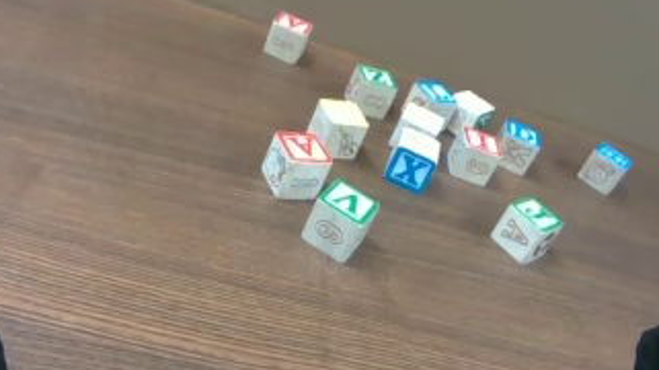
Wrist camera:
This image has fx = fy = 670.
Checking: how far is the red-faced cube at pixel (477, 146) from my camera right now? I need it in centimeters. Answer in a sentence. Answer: The red-faced cube at pixel (477, 146) has a depth from the camera of 50.1 centimeters.
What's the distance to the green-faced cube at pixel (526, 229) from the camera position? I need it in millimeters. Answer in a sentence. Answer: Measured from the camera, the green-faced cube at pixel (526, 229) is 442 millimeters away.
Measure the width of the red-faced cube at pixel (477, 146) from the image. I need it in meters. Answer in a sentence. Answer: For the red-faced cube at pixel (477, 146), the width is 0.038 meters.
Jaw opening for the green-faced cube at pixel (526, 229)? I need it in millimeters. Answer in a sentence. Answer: The green-faced cube at pixel (526, 229) measures 36 millimeters across.
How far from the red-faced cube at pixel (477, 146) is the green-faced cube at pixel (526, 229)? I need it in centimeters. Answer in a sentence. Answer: The distance of the green-faced cube at pixel (526, 229) from the red-faced cube at pixel (477, 146) is about 8.1 centimeters.
